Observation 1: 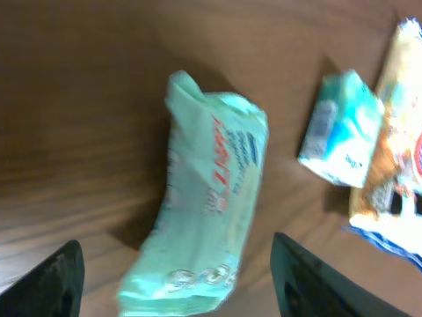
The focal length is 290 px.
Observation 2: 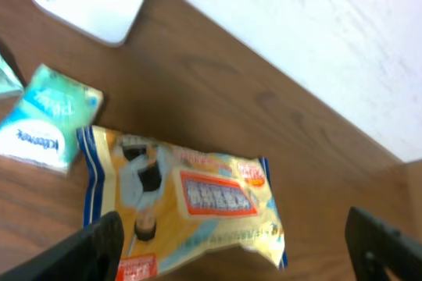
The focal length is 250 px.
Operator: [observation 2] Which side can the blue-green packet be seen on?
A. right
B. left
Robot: B
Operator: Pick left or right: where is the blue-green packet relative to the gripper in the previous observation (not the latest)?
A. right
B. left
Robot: A
